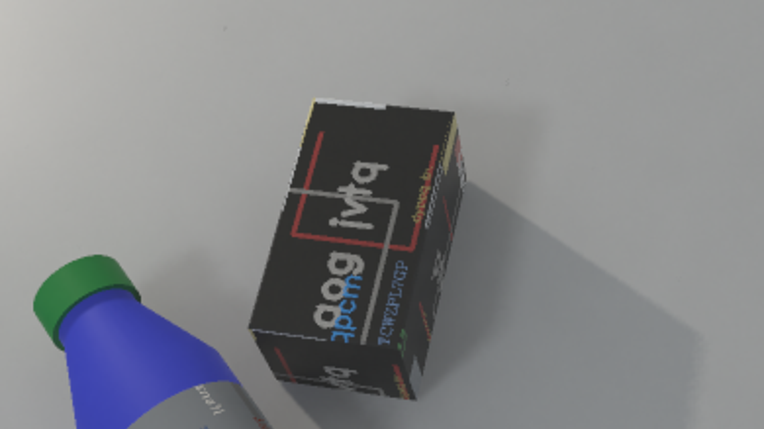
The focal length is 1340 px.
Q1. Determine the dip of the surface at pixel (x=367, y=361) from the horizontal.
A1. ~90°.

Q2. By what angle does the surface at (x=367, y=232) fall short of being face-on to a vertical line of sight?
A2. ~0°.

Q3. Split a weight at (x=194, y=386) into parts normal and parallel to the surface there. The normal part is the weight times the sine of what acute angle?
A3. ~58°.

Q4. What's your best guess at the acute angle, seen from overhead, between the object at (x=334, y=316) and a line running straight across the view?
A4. ~77°.

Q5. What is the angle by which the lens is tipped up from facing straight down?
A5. ~31°.

